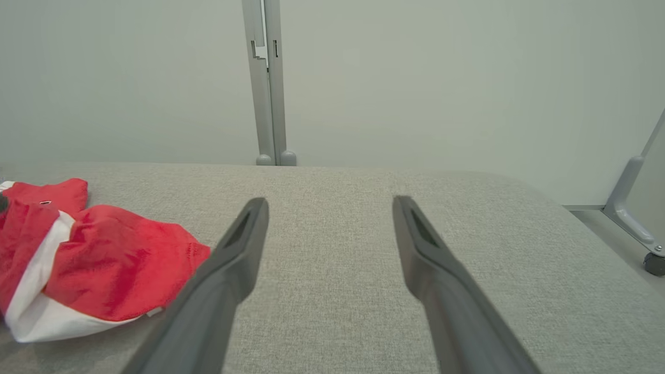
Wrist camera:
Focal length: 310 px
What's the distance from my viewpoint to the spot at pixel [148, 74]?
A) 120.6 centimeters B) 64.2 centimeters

B)

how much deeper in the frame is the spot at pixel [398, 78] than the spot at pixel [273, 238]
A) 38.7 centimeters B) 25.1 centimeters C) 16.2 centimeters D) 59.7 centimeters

A)

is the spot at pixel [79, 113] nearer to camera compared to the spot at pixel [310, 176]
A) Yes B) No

B)

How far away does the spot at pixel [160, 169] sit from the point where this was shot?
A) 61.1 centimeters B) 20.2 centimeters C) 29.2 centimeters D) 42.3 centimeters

D)

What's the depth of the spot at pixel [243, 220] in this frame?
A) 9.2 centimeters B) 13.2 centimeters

A)

